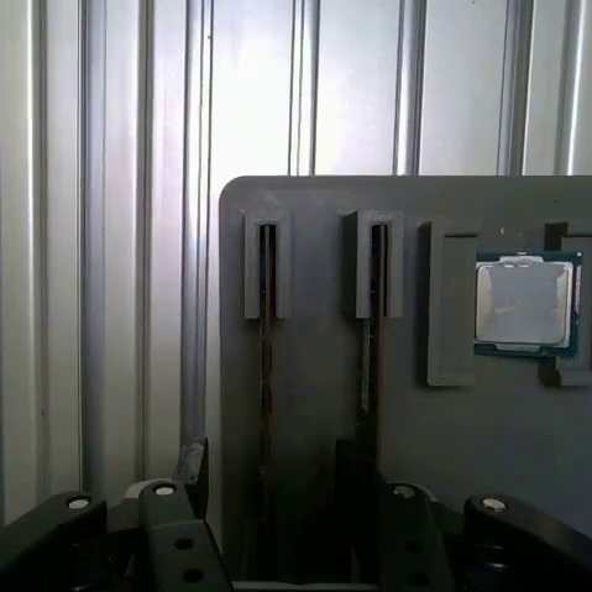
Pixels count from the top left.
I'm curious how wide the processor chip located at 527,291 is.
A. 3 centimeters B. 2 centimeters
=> A
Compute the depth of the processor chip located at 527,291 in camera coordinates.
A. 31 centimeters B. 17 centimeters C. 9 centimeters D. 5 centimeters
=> B
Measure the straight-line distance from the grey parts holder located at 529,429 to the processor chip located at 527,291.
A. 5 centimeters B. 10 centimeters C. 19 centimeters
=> A
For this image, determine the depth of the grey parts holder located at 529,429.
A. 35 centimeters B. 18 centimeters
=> B
